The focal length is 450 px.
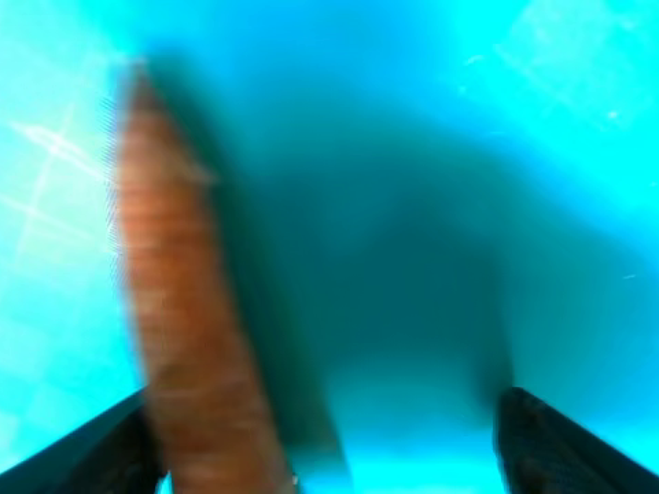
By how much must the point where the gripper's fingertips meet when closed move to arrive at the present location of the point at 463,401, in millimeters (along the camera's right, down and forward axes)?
(28, -1, 0)

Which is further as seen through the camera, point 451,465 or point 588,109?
point 451,465

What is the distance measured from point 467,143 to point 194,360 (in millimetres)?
57

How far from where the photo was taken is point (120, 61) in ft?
0.21

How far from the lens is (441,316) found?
86 millimetres

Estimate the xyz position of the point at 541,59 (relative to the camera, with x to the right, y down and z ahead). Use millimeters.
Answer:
(32, -28, 67)

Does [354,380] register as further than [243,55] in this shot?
Yes

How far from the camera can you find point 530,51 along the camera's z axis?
0.216 ft

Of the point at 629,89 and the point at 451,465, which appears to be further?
the point at 451,465

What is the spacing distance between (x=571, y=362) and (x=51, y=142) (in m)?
0.10

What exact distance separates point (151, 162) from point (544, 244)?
6.8 cm

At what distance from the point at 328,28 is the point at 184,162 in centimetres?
2.9

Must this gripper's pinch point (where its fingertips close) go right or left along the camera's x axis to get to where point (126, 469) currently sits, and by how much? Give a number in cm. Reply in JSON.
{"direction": "left", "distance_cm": 3.6}

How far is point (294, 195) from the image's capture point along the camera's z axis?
74 millimetres

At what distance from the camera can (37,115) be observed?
6.8 centimetres

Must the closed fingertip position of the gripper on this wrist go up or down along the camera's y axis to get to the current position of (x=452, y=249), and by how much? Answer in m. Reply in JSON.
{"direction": "up", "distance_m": 0.034}

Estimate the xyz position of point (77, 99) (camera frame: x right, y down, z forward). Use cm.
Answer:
(-3.7, -2.2, 6.6)

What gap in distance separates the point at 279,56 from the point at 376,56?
1.4cm

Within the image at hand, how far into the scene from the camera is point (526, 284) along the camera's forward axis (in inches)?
3.28

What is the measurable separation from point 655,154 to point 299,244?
0.202 ft

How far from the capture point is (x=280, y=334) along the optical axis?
0.08 metres

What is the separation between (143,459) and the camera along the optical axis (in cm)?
8.1

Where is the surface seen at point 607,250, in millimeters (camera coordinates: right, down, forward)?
(51, 1, 81)

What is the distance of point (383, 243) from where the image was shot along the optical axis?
0.260 feet

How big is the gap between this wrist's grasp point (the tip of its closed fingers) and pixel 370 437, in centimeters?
1.1
